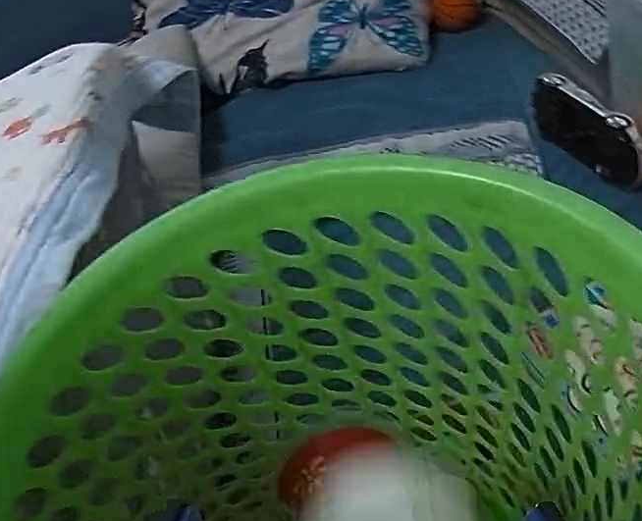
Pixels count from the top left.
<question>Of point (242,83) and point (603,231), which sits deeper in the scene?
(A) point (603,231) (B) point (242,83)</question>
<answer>(B) point (242,83)</answer>
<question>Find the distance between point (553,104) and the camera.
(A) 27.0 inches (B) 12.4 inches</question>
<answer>(A) 27.0 inches</answer>
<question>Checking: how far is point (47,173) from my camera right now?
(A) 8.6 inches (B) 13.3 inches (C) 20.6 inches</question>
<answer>(B) 13.3 inches</answer>
